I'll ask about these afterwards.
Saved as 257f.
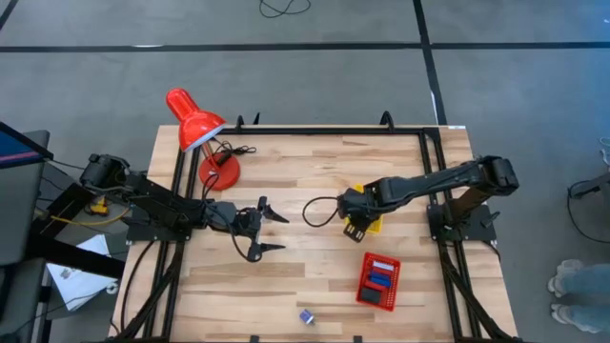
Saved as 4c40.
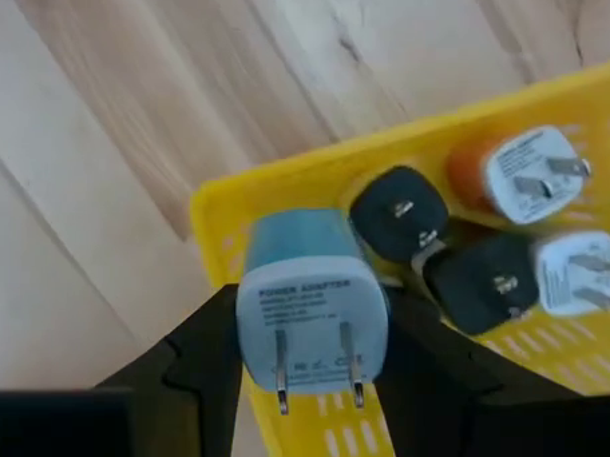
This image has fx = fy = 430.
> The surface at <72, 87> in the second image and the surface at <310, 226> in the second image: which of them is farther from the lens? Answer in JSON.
{"value": "surface at <72, 87> in the second image"}
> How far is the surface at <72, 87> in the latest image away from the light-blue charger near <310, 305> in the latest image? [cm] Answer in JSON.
{"value_cm": 15.1}
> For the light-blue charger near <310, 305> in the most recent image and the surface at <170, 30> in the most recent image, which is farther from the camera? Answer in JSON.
{"value": "surface at <170, 30> in the most recent image"}
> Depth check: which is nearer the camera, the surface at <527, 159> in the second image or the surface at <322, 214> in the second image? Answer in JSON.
{"value": "surface at <322, 214> in the second image"}
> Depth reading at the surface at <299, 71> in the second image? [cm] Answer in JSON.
{"value_cm": 18.1}
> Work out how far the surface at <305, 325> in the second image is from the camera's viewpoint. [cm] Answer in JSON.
{"value_cm": 8.6}
